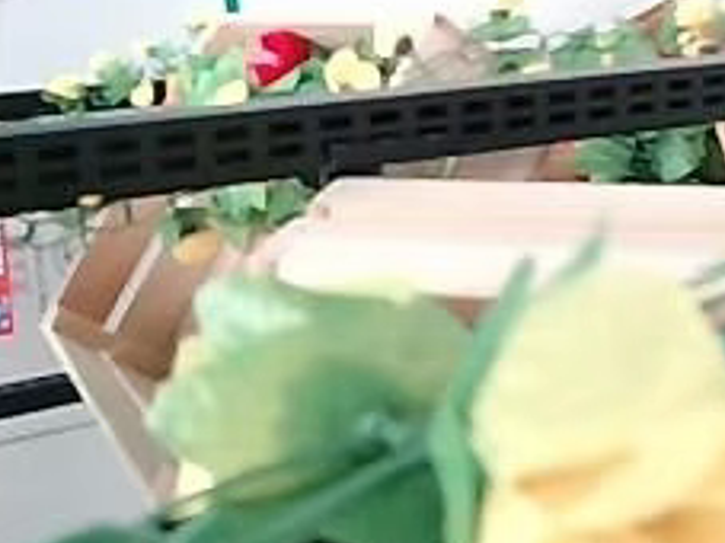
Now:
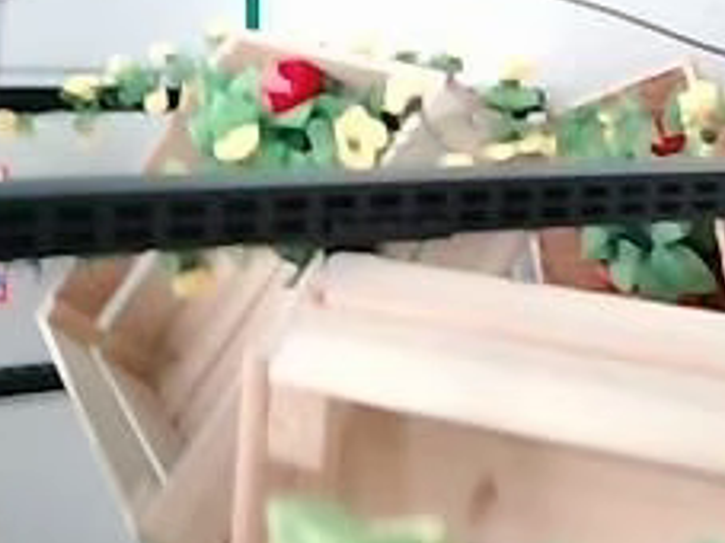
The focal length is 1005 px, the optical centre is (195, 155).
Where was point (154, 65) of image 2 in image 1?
[137, 59]
